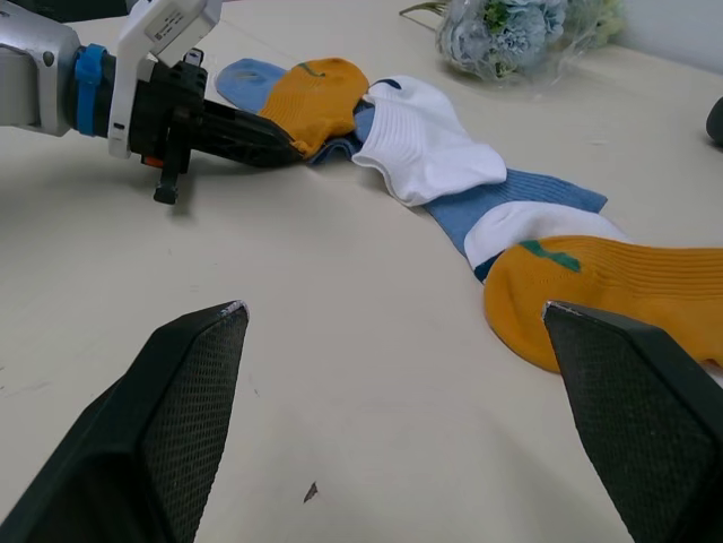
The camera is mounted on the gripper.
(1) Work out how much farther the point at (62,67) lies from the camera than the point at (54,382) does.
1. 0.058 m
2. 0.040 m
Solution: 1
(2) Which is the far one, the point at (494,53) or the point at (573,355)?
1. the point at (494,53)
2. the point at (573,355)
Solution: 1
(3) In terms of distance from the camera, does the point at (571,45) exceed the point at (699,320)?
1. Yes
2. No
Solution: 1
(4) depth of the point at (305,353)
1. 0.091 m
2. 0.044 m
3. 0.021 m
4. 0.190 m
Solution: 4
(5) what is distance between the point at (494,53) and the point at (573,355)
1. 3.764 m
2. 0.397 m
3. 1.778 m
4. 0.840 m
Solution: 2
